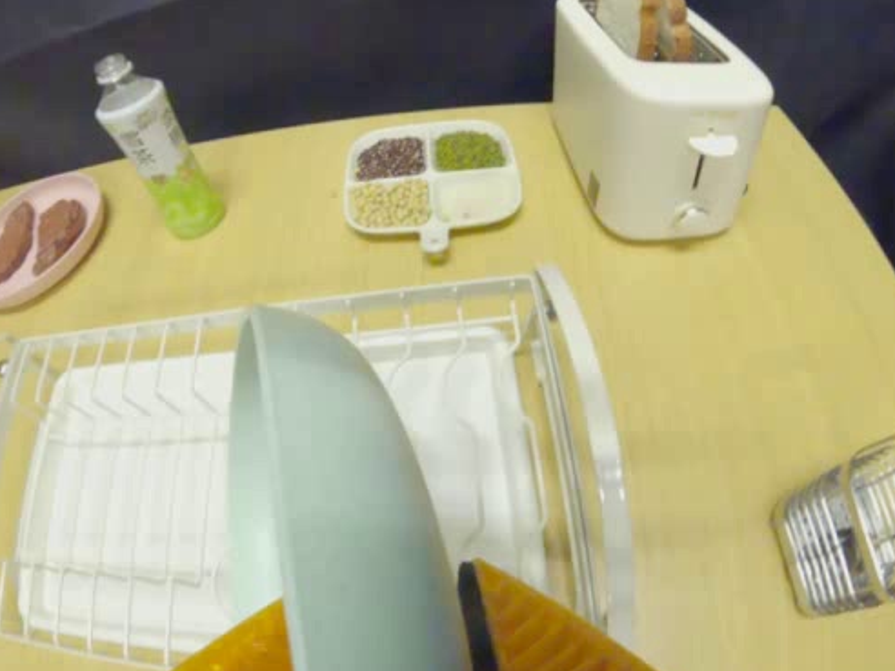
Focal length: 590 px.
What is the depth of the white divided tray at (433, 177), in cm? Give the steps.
True span ~ 17.5 cm
Edge pixels: (343, 197), (522, 178)
Span in the image = sqrt((522 - 343)**2 + (197 - 178)**2) = 180 px
Depth = focal length * true span / span in the image = 590 * 17.5 / 180 = 57.4 cm
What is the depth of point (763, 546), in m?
0.305
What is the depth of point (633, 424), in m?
0.382
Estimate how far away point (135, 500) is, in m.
0.374
